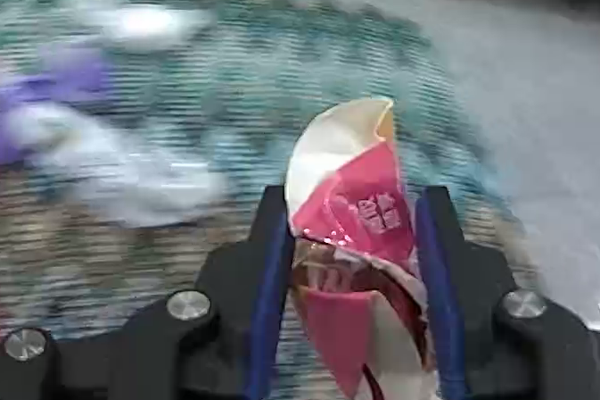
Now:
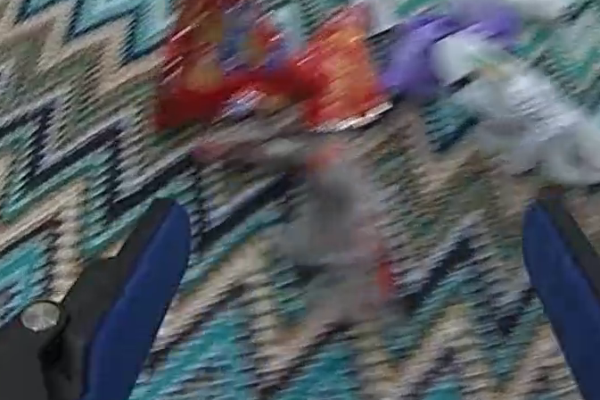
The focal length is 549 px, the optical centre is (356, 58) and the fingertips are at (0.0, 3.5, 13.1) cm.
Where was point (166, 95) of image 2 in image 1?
out of view
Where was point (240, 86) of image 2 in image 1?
out of view
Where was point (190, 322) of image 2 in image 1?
out of view
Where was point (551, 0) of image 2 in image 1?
[169, 33]
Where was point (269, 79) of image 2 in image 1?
out of view
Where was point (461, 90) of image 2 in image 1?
[36, 157]
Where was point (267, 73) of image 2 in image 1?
out of view
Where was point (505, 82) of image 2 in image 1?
[78, 144]
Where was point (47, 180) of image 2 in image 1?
out of view
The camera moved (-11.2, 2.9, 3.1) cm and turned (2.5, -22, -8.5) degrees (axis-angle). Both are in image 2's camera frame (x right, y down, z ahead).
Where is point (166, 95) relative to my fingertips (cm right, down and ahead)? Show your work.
Same point in image 1: out of view, so can't triangulate
Depth ≈ 22.7 cm
Right of the camera ≈ -8.2 cm
Down from the camera ≈ 1.6 cm
Offset = (right, down, depth) - fingertips = (-8.2, 1.6, 22.7) - (0.0, 3.5, 13.1) = (-8.2, -1.9, 9.6) cm
If I closed now, would that point be between the fingertips? no
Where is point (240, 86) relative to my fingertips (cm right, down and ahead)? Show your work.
Same point in image 1: out of view, so can't triangulate
Depth ≈ 24.8 cm
Right of the camera = (x - centre x) × depth / focal length = (240 - 356) × 24.8 / 549 = -5.2 cm
Down from the camera = (y - centre y) × depth / focal length = (86 - 58) × 24.8 / 549 = 1.3 cm
Offset = (right, down, depth) - fingertips = (-5.2, 1.3, 24.8) - (0.0, 3.5, 13.1) = (-5.2, -2.2, 11.7) cm
If I closed now, would that point be between the fingertips? no
